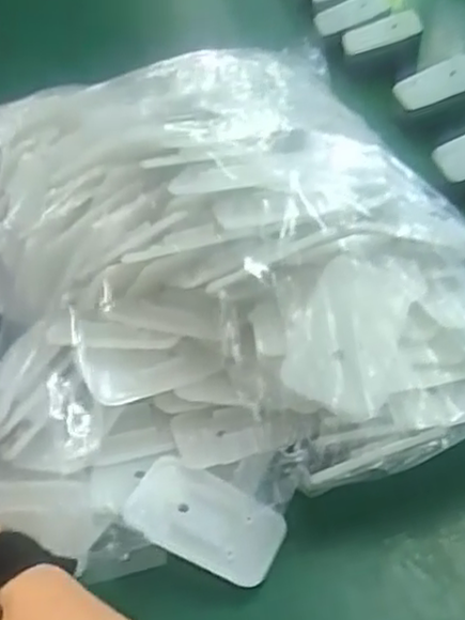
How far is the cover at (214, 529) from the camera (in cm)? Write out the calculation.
Edge pixels: (134, 488), (274, 558)
Real size ≈ 7.1 cm
Apparent size = √((274 - 134)² + (558 - 488)²) = 157 px
Focal length ≈ 760 px
Distance = focal length × real size / apparent size = 760 × 7.1 / 157 = 34.4 cm
